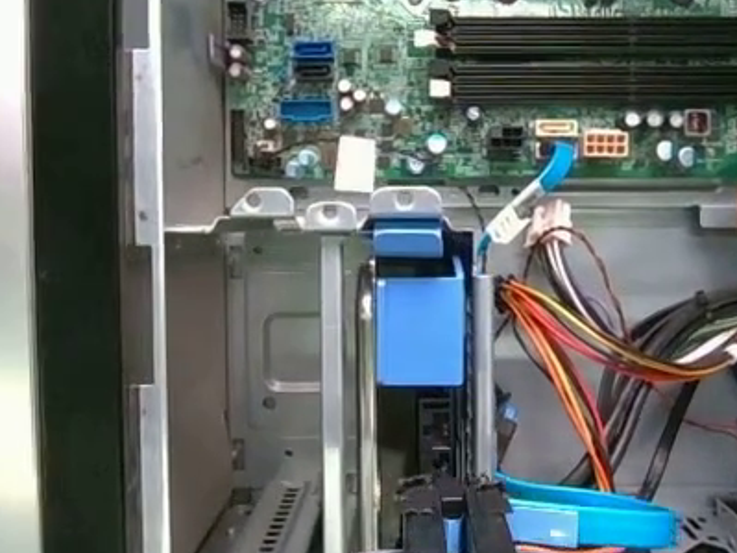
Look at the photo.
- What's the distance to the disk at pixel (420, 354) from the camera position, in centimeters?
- Around 17.8 cm
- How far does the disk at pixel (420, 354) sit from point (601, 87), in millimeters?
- Around 182 mm
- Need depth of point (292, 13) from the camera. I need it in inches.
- Around 12.3 in
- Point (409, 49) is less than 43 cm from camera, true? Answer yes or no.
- Yes
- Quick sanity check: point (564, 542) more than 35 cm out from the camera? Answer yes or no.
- No
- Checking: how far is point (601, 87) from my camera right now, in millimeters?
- Around 304 mm
